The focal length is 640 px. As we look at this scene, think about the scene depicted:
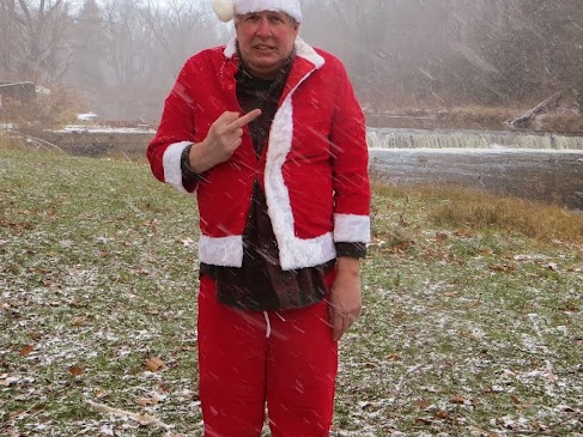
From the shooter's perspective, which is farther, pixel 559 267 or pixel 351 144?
pixel 559 267

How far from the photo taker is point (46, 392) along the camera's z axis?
14.4ft

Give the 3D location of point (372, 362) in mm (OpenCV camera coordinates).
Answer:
(680, 1202, 5276)

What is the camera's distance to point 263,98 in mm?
2590

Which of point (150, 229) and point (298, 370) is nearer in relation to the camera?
point (298, 370)

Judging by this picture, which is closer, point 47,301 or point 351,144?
point 351,144

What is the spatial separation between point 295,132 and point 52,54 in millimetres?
58943

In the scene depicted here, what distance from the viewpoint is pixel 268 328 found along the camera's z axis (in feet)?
8.18

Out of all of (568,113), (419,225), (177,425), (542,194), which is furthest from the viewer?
(568,113)

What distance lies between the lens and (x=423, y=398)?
4.60m

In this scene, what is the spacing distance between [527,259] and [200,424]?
6.44 m

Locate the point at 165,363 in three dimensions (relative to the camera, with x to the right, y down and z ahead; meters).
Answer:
(-1.00, 1.15, 5.04)

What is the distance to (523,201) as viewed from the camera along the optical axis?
15962 mm

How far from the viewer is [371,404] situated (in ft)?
14.7

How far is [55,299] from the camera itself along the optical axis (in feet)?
20.5

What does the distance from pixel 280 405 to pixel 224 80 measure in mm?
1313

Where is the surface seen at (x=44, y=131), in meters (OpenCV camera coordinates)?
(-11.49, -4.04, 30.16)

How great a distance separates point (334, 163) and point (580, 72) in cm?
3936

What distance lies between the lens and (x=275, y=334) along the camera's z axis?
2.49 meters

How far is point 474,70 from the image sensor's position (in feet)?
160

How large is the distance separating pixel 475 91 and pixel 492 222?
37777 millimetres

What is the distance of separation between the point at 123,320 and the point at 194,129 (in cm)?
372

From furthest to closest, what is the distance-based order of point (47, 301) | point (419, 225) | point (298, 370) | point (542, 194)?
point (542, 194)
point (419, 225)
point (47, 301)
point (298, 370)
